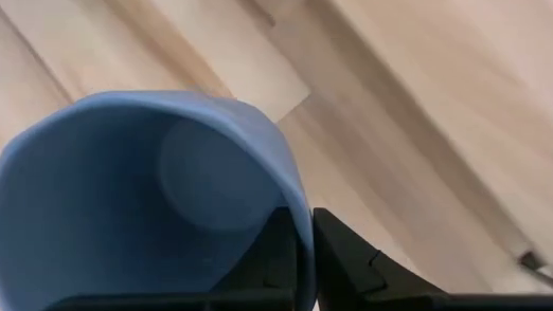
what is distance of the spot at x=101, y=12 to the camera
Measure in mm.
252
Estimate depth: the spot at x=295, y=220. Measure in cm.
8.8
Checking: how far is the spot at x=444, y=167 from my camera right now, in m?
0.218
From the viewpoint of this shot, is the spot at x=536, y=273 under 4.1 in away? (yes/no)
No.
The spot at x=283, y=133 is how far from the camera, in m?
0.231
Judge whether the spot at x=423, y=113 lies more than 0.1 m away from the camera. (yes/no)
Yes.
